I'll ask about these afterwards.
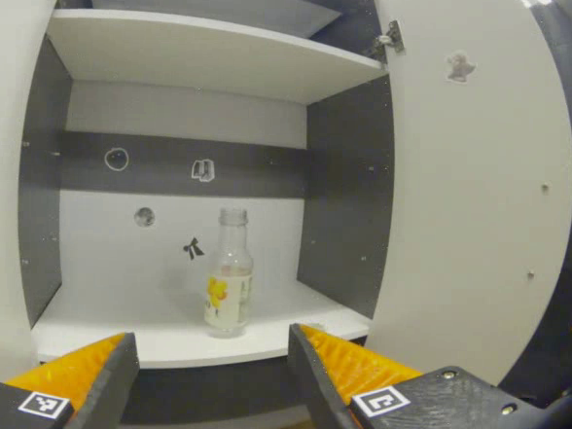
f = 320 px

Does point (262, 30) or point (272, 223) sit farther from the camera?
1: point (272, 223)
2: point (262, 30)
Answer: 1
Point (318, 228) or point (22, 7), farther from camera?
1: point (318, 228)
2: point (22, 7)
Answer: 1
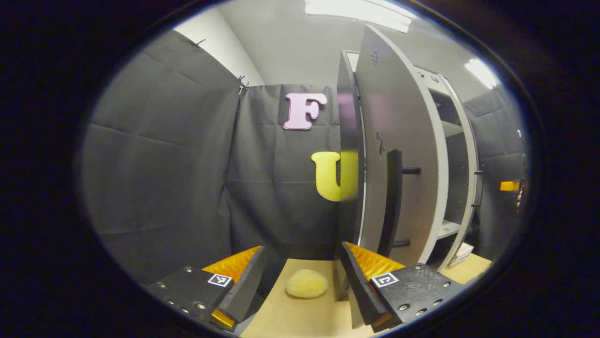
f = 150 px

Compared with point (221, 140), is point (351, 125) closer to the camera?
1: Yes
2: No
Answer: 1
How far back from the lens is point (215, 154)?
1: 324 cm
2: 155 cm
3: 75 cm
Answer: 3
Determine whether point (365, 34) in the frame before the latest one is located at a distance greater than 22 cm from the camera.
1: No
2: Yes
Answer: 2
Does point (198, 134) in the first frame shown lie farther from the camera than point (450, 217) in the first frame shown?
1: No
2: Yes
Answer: 2
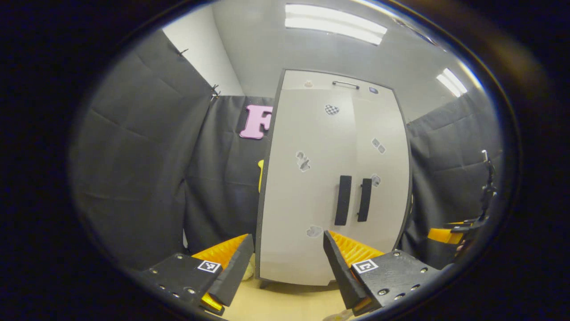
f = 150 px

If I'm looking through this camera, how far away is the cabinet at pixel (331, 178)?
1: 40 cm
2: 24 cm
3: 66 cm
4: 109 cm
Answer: 1
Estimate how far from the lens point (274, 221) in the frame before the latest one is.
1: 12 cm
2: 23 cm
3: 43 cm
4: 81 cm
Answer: 4
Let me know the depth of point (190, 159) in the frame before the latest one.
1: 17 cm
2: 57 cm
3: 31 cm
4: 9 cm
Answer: 2
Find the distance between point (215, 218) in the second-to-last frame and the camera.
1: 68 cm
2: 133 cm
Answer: 1
